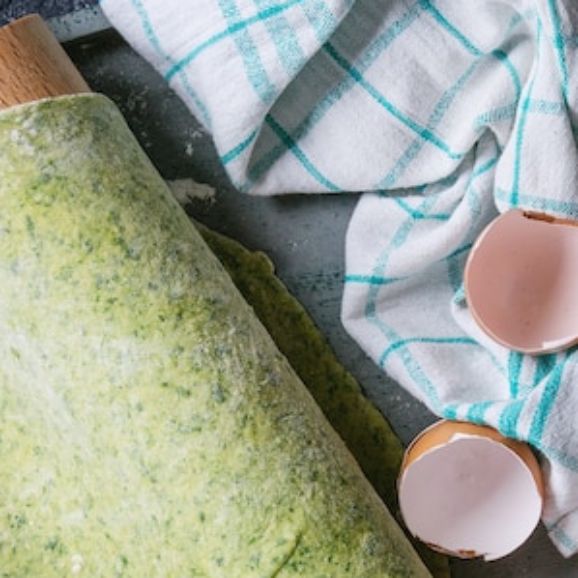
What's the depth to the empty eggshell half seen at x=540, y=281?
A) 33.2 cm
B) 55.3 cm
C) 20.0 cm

B

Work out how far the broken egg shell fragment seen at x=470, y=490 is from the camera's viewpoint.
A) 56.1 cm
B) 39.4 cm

A

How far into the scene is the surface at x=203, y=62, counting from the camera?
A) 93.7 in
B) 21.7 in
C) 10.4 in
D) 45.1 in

B

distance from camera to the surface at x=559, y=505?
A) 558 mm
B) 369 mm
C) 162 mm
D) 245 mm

A

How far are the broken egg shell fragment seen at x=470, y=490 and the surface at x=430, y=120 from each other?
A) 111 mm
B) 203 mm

A

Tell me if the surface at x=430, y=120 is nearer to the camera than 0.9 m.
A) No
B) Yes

B

